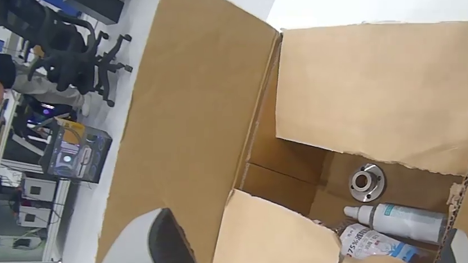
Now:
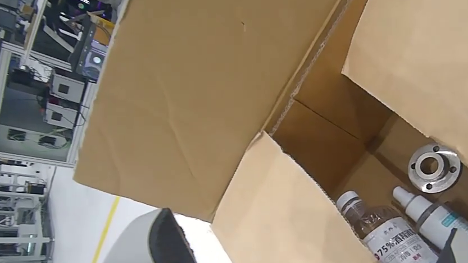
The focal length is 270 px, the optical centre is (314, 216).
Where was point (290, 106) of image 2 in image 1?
[247, 168]
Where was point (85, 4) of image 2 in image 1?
[50, 110]
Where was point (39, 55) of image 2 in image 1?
[9, 163]
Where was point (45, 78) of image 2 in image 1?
[15, 183]
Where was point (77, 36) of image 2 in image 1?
[46, 139]
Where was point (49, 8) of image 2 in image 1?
[16, 118]
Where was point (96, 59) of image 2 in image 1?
[67, 158]
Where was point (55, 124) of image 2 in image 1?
[29, 225]
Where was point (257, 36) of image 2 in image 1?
[217, 128]
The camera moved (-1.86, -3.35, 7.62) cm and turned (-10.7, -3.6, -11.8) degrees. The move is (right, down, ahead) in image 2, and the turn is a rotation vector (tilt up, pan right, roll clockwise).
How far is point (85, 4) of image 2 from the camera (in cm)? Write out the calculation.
In image 1: (50, 110)
Lens distortion: too large to triangulate
Estimated depth ≈ 220.8 cm
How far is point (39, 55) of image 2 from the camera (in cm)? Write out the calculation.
In image 1: (9, 163)
Lens distortion: too large to triangulate
Estimated depth ≈ 199.8 cm
